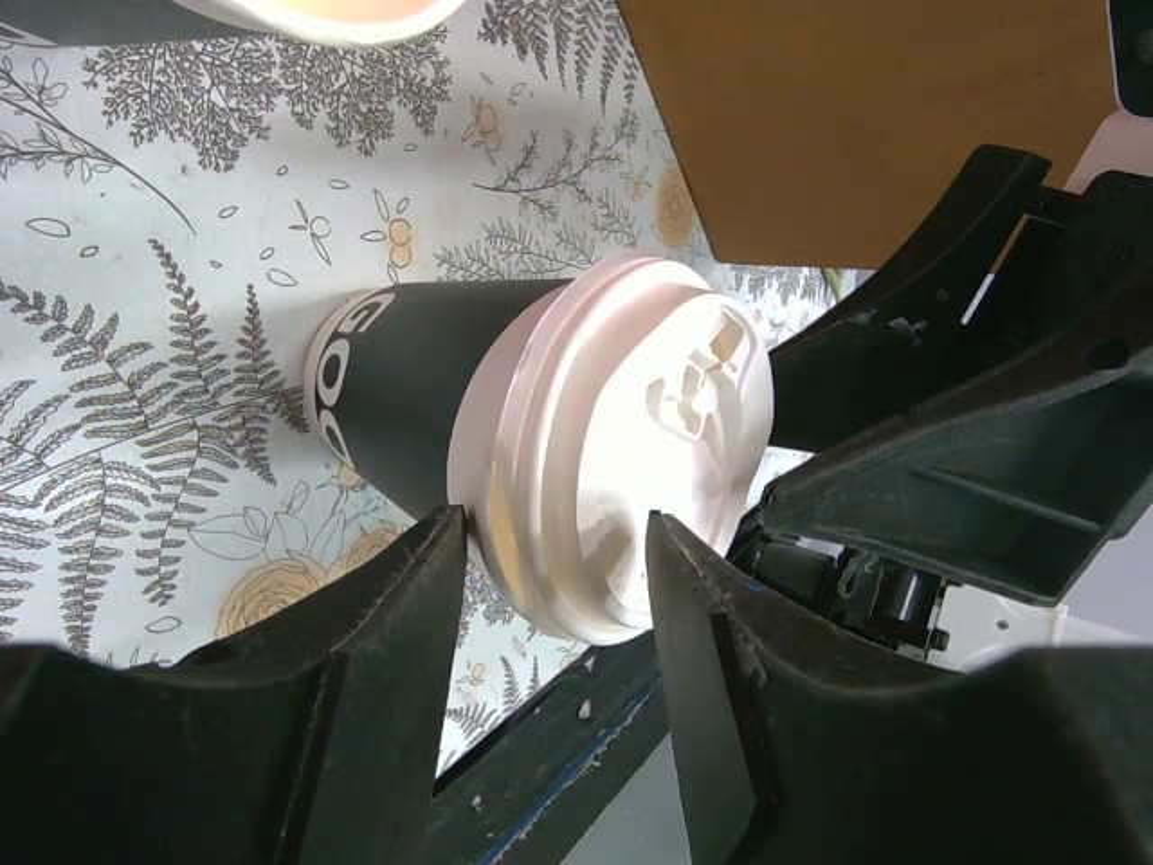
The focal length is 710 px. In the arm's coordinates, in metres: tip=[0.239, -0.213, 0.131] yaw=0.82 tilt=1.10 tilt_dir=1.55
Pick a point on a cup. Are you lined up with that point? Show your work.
Cup: at (566, 409)
Where the gripper would land, going straight down: (555, 524)
Gap right in the image ≈ -0.003 m
Gap up in the image ≈ 0.026 m
Image right, in the arm's axes = (cos(yaw), sin(yaw)) = (cos(0.82), sin(0.82)) = (0.682, 0.731)
Image up, in the arm's axes = (-sin(yaw), cos(yaw)) = (-0.731, 0.682)
Move = gap right × image right + gap up × image up = -0.003 × (0.682, 0.731) + 0.026 × (-0.731, 0.682) = (-0.021, 0.016) m
Goal = tip + move = (0.239, -0.213) + (-0.021, 0.016) = (0.218, -0.197) m
Length of the move = √((-0.021)² + 0.016²) = 0.026 m
Lined up (within 0.02 m)? 0.026 ≥ 0.02, so no
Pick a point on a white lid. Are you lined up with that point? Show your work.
White lid: at (635, 409)
Where the gripper would land, going straight down: (555, 524)
Gap right in the image ≈ 0.012 m
Gap up in the image ≈ 0.024 m
Image right, in the arm's axes = (cos(yaw), sin(yaw)) = (cos(0.82), sin(0.82)) = (0.682, 0.731)
Image up, in the arm's axes = (-sin(yaw), cos(yaw)) = (-0.731, 0.682)
Move = gap right × image right + gap up × image up = 0.012 × (0.682, 0.731) + 0.024 × (-0.731, 0.682) = (-0.009, 0.025) m
Goal = tip + move = (0.239, -0.213) + (-0.009, 0.025) = (0.230, -0.188) m
Length of the move = √((-0.009)² + 0.025²) = 0.027 m
Lined up (within 0.02 m)? 0.027 ≥ 0.02, so no
